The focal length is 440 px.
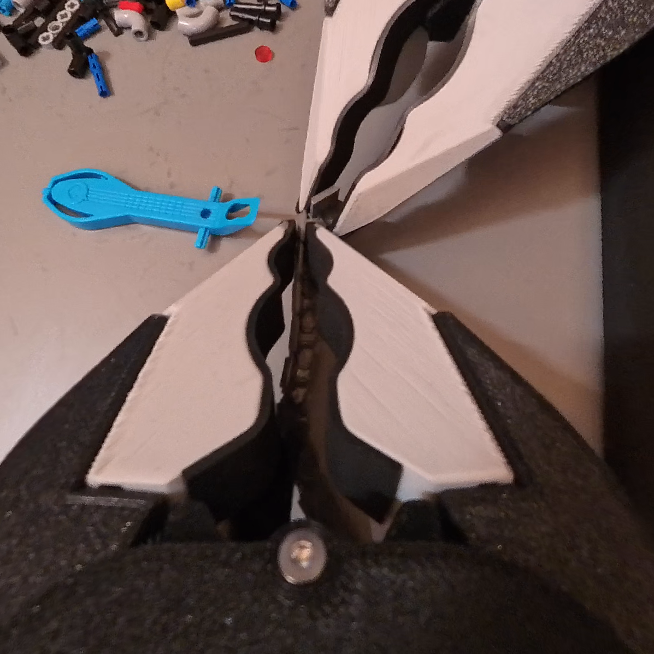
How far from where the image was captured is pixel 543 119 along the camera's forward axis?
193mm

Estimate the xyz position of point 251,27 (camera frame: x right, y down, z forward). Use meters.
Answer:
(-0.039, -0.152, 0.202)

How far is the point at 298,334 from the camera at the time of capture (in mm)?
165

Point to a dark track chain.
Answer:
[303, 336]

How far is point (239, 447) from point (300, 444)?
0.321 ft

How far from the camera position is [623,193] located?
174mm

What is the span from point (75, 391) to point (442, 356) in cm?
6.7

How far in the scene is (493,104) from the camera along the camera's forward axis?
0.116m

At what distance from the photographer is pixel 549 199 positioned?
18.5 cm

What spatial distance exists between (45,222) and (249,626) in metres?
0.192

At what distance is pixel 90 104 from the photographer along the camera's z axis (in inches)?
7.65

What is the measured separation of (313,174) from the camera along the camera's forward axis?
0.145 metres

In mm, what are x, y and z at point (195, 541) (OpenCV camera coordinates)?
(-17, 26, 59)

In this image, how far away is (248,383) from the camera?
0.080 m

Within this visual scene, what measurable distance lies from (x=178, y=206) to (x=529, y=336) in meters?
0.148
